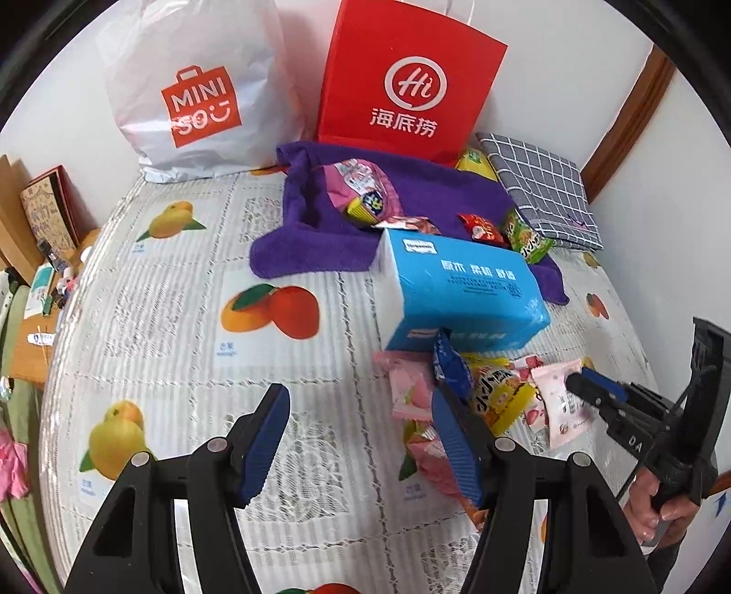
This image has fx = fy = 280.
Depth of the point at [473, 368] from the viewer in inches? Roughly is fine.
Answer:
8 inches
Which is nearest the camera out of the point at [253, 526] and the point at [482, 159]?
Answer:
the point at [253, 526]
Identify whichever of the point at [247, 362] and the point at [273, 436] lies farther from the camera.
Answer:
the point at [247, 362]
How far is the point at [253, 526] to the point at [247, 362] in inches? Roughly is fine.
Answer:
5 inches
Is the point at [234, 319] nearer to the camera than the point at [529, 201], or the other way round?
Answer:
the point at [234, 319]
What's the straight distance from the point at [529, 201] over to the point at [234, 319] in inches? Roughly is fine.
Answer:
18 inches
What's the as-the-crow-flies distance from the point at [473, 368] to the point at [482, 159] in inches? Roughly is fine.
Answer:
16 inches
